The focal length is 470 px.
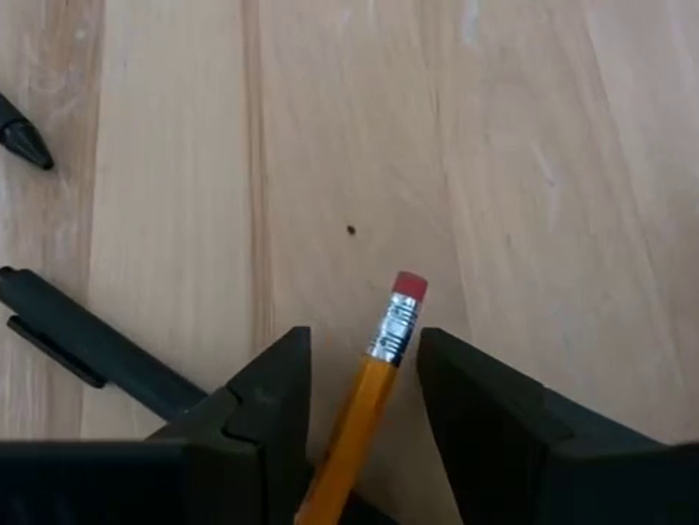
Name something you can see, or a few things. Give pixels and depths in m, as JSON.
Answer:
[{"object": "orange pencil", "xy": [372, 371], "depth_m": 0.101}]

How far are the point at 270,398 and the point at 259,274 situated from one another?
49 mm

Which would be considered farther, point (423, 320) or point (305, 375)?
point (423, 320)

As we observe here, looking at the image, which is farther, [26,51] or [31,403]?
[26,51]

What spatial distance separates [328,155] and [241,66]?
3.7cm

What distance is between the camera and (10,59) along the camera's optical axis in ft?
0.430

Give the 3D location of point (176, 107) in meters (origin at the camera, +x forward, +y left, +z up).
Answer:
(0.127, 0.048, 0.043)

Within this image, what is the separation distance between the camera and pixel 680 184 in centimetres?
12.1

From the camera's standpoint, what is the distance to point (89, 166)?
0.122m

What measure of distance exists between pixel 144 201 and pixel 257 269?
35 mm

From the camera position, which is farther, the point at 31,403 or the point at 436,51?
the point at 436,51

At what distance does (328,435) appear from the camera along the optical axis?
10.4cm

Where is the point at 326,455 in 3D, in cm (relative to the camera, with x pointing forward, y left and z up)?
(9.8, 0.5, -4.0)

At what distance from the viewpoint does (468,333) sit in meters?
0.111

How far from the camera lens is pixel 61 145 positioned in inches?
4.87

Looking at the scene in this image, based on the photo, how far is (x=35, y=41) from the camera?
0.132 m

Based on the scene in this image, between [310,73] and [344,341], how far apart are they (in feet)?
0.241

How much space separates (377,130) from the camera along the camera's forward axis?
0.408 feet
